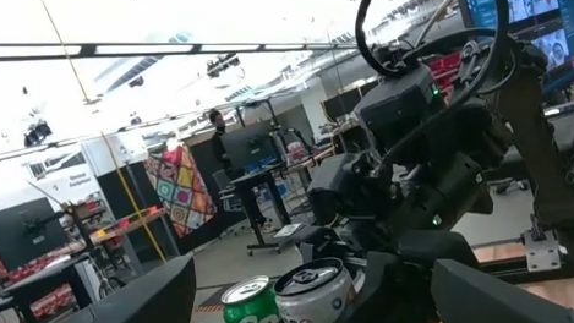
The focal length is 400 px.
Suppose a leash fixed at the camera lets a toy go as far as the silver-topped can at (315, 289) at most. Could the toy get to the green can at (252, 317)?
No.

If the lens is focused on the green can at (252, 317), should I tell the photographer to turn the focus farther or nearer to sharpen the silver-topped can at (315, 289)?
Nearer.

